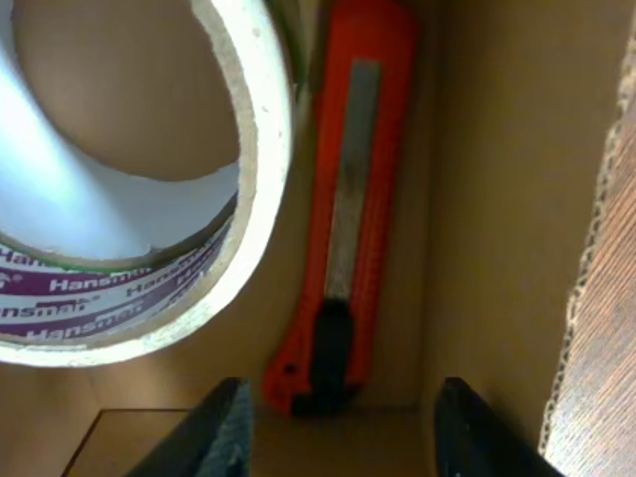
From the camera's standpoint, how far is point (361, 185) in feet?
0.492

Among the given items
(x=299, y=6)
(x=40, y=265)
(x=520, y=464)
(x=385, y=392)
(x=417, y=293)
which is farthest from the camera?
(x=385, y=392)

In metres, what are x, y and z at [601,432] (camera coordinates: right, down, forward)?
(0.123, 0.084, 0.206)

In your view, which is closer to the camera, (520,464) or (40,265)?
(520,464)

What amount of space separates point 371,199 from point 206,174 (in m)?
0.053

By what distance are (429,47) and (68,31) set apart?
102 mm

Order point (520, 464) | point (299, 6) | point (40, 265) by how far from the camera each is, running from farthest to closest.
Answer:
point (299, 6)
point (40, 265)
point (520, 464)

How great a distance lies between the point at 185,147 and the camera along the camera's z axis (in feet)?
0.506

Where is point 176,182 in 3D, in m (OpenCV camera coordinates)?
(-0.045, -0.018, 0.158)

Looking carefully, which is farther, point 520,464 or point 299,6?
point 299,6

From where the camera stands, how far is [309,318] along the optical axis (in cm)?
17.3

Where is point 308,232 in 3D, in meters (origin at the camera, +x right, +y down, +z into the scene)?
(-0.003, -0.002, 0.164)

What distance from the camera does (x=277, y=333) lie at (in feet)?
0.611

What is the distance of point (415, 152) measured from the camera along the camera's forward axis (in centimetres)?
15.0

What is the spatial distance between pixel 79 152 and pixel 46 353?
0.081 metres

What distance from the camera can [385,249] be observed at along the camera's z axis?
164 millimetres

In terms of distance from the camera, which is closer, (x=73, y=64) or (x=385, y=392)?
(x=73, y=64)

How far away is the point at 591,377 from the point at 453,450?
0.145 meters

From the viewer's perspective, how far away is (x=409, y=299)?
0.568 feet

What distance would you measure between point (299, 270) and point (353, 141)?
5.1 centimetres

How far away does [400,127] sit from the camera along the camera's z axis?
0.143 metres

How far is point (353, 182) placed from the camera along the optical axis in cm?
15.0

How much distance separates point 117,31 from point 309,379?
0.129 m
